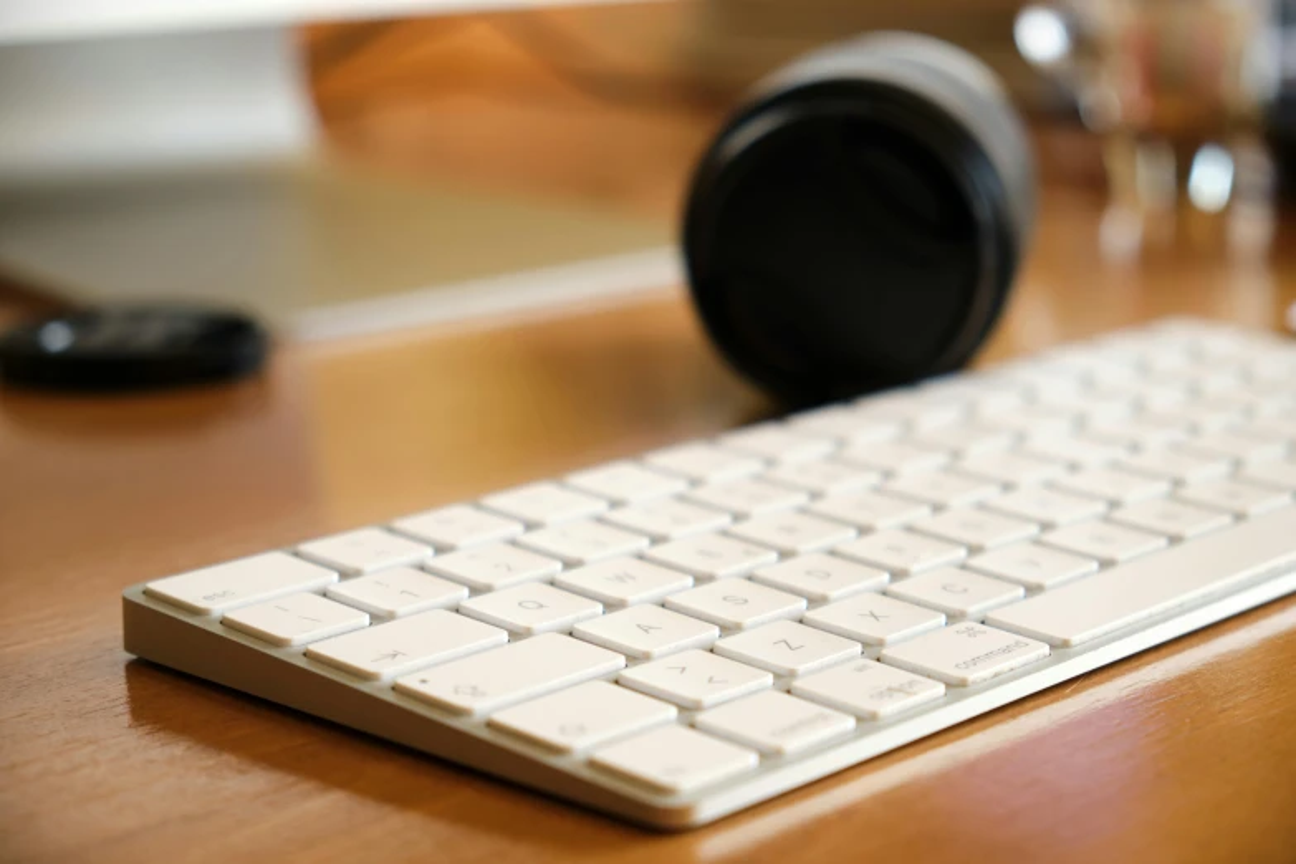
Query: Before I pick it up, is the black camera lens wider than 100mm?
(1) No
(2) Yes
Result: 1
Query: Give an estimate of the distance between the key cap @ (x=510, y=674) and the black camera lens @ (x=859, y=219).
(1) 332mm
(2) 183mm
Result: 2
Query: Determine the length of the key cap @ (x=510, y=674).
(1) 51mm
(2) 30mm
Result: 2
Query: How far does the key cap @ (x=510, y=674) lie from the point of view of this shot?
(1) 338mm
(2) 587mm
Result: 1
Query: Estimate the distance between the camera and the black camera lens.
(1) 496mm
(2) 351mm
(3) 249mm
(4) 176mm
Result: 1
